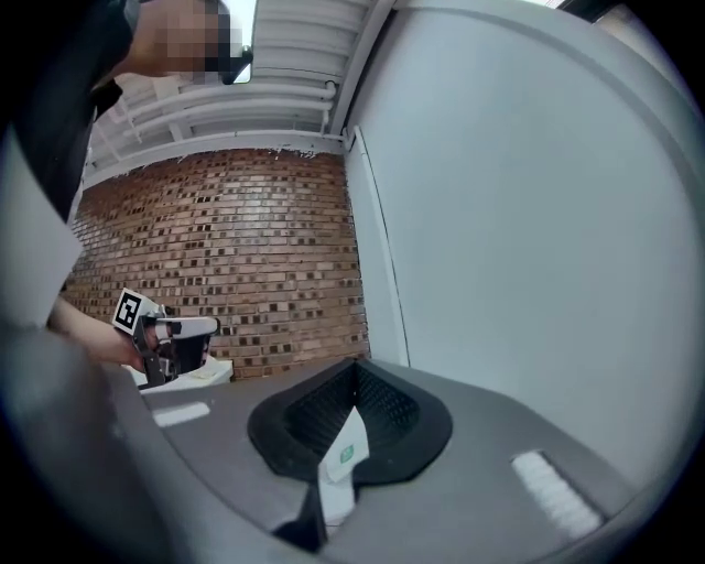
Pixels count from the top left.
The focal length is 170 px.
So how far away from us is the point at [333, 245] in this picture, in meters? Approx. 1.126 meters
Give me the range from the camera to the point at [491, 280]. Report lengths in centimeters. Approx. 33.2 centimeters
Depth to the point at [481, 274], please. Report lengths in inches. Approx. 14.1 inches
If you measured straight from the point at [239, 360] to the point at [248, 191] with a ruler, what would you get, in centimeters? Approx. 113.5 centimeters
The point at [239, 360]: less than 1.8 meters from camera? Yes
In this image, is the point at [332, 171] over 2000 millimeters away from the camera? No
